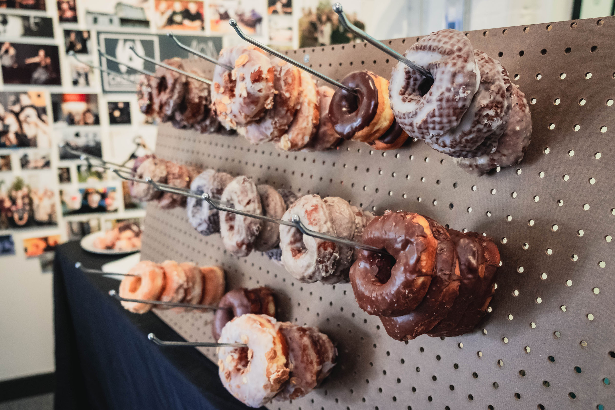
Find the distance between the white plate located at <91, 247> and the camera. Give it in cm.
approximately 133.4cm
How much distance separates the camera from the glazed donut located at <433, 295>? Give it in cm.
approximately 41.2cm
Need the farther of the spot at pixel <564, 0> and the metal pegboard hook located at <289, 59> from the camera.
the spot at pixel <564, 0>
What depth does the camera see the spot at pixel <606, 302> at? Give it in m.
approximately 0.408m
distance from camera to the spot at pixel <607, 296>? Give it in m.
approximately 0.408m
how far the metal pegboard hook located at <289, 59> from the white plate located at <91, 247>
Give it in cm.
approximately 105.1cm
